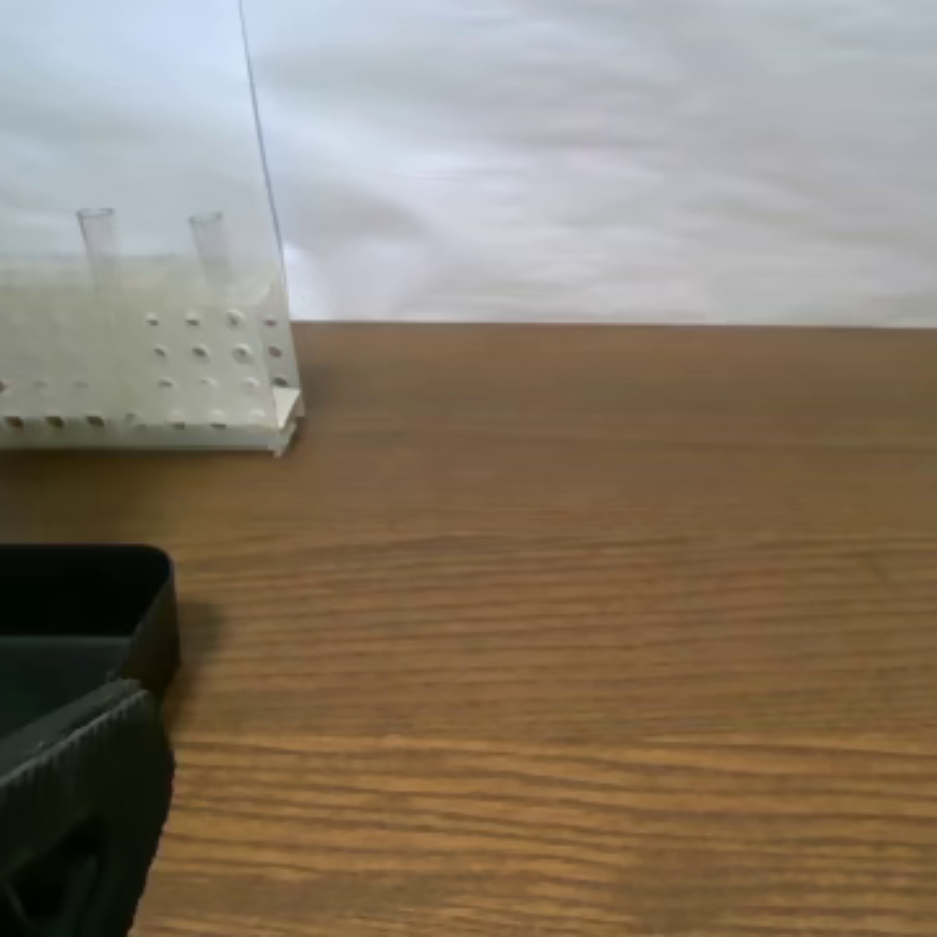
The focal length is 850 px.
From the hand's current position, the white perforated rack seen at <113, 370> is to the left.
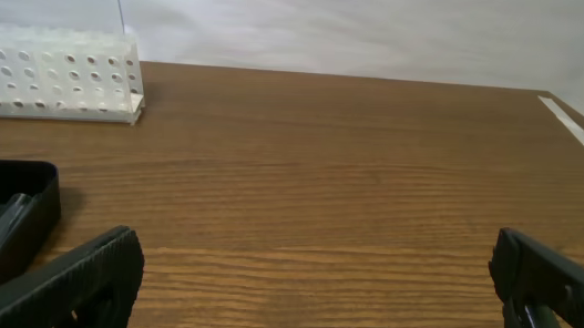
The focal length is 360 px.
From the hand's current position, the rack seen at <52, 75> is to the left.
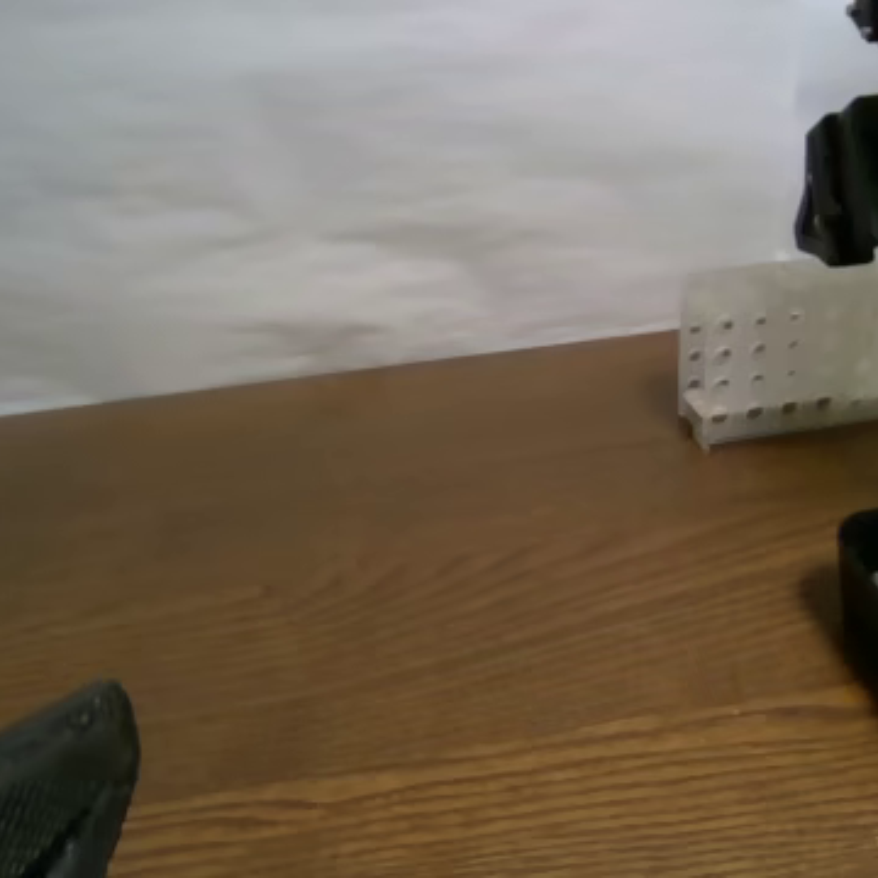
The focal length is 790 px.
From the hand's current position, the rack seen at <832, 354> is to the right.
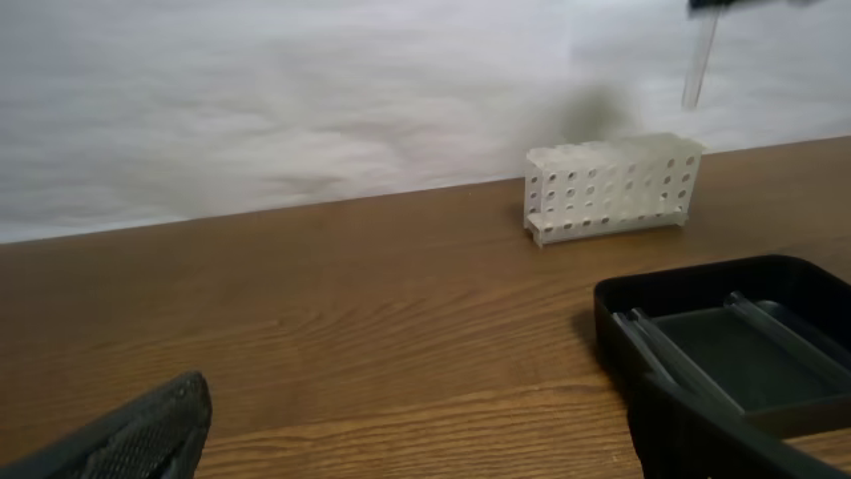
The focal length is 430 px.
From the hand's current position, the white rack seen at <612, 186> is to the right.
